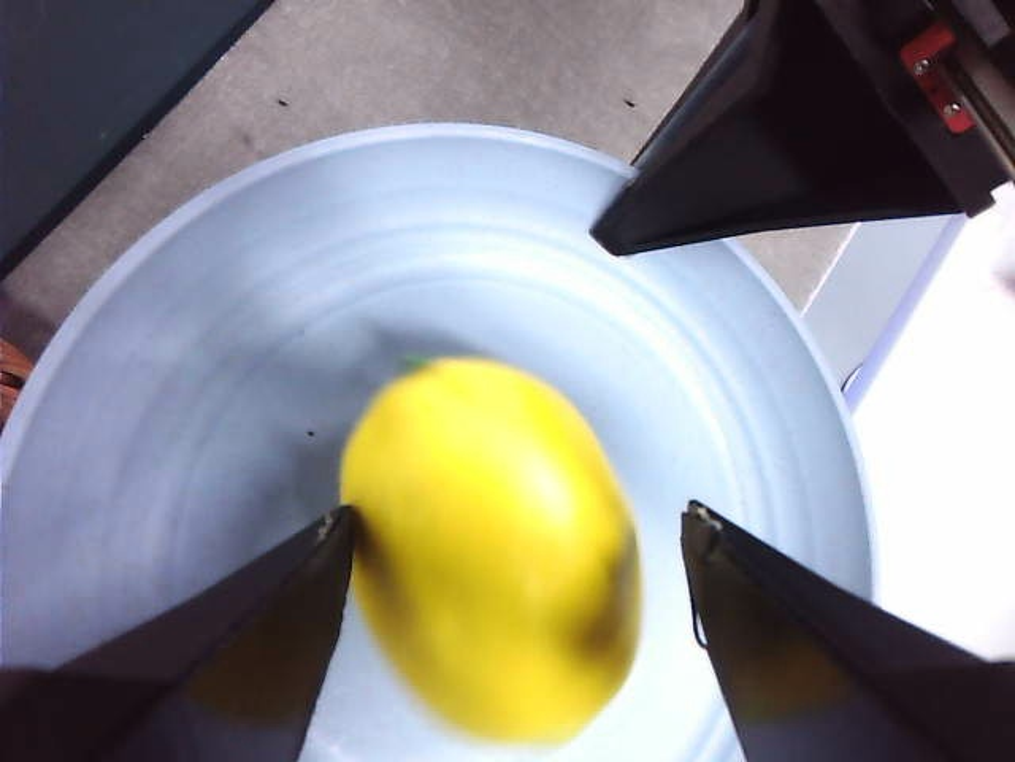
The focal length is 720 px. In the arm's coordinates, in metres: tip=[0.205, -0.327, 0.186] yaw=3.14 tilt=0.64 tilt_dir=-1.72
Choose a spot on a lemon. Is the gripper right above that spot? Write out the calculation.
Lemon: at (495, 575)
Going straight down, the gripper lands at: (519, 527)
Error right in the picture ~ -0.005 m
Error up in the picture ~ -0.008 m
Picture right, in the arm's axes = (cos(yaw), sin(yaw)) = (cos(3.14), sin(3.14)) = (-1.000, 0.002)
Picture up, in the arm's axes = (-sin(yaw), cos(yaw)) = (-0.002, -1.000)
Move = error right * picture right + error up * picture up = -0.005 * (-1.000, 0.002) + (-0.008) * (-0.002, -1.000) = (0.005, 0.008) m
New position = tip + move = (0.205, -0.327) + (0.005, 0.008) = (0.210, -0.319) m
Distance to move = sqrt(0.005**2 + 0.008**2) = 0.009 m
Lined up (within 0.02 m)? 0.009 < 0.02, so yes
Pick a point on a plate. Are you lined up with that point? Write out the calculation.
Plate: at (187, 408)
Going straight down, the gripper lands at: (519, 527)
Error right in the picture ~ -0.073 m
Error up in the picture ~ 0.031 m
Picture right, in the arm's axes = (cos(yaw), sin(yaw)) = (cos(3.14), sin(3.14)) = (-1.000, 0.002)
Picture up, in the arm's axes = (-sin(yaw), cos(yaw)) = (-0.002, -1.000)
Move = error right * picture right + error up * picture up = -0.073 * (-1.000, 0.002) + 0.031 * (-0.002, -1.000) = (0.073, -0.031) m
New position = tip + move = (0.205, -0.327) + (0.073, -0.031) = (0.278, -0.358) m
Distance to move = sqrt(0.073**2 + (-0.031)**2) = 0.079 m
Lined up (within 0.02 m)? 0.079 >= 0.02, so no
